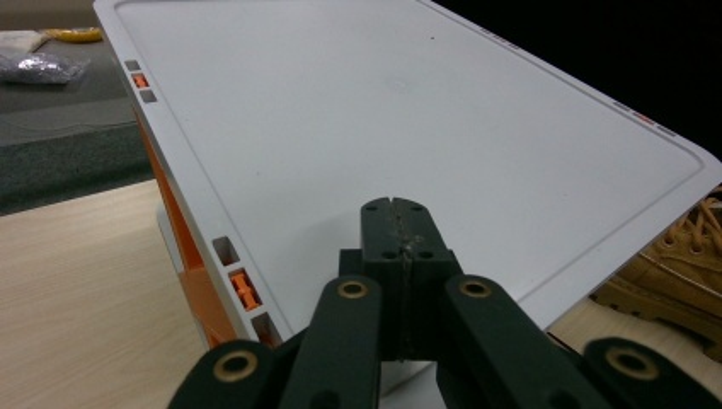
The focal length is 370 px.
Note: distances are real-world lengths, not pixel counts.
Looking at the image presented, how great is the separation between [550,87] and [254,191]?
200 mm

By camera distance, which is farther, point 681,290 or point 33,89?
point 33,89

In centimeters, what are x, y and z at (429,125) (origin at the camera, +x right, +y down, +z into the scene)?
(3.2, -3.7, 17.3)

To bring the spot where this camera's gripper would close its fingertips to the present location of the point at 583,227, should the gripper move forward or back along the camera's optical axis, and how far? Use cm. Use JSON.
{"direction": "forward", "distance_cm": 2.5}

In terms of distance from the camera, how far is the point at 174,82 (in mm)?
156

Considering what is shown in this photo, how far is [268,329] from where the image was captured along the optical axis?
82 millimetres

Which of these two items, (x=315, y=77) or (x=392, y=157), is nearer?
(x=392, y=157)

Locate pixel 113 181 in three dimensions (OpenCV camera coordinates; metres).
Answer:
(-0.778, -0.074, 1.155)

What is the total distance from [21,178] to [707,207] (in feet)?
4.996

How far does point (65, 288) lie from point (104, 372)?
7.3 centimetres

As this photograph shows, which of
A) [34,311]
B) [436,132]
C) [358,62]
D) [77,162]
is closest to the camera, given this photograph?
[436,132]

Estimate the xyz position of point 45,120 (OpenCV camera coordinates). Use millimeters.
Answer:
(-1109, -298, 1289)

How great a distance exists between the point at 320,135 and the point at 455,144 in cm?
6.1

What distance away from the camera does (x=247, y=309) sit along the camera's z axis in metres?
0.080

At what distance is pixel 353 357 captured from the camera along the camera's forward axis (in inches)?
2.13

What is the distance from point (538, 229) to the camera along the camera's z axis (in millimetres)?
123

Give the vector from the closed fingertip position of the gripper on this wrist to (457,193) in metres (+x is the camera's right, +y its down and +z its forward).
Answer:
(0.025, -0.012, 0.018)

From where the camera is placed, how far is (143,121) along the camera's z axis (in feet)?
0.435

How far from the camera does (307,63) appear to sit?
0.193 meters

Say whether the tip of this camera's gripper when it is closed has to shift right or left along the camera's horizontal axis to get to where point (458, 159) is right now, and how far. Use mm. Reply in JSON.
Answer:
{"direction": "right", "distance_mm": 32}

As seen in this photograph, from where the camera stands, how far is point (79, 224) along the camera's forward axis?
295mm

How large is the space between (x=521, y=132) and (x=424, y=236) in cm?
12.4

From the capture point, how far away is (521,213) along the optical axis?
0.420 ft

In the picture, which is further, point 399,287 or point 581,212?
point 581,212

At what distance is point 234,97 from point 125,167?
1.268 m

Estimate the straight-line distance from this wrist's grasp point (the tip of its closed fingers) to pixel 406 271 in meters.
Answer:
0.039

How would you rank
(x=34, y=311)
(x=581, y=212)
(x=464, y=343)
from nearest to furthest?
(x=464, y=343) < (x=581, y=212) < (x=34, y=311)
